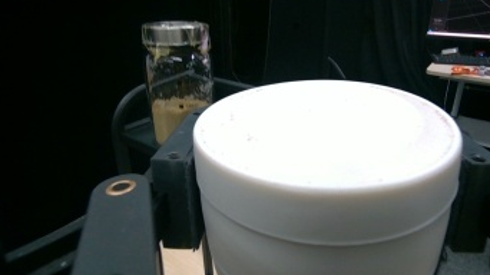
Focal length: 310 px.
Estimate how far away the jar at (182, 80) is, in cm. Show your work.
Actual size ≈ 5.4 cm
Endpoints: (146, 84), (212, 77)
Apparent size = √((212 − 146)² + (84 − 77)²) = 66 px
Distance from the camera = focal length × actual size / apparent size = 310 × 5.4 / 66 = 25.4 cm
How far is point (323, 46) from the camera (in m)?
1.636
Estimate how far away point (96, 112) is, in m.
1.203
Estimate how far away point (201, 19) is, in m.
1.480
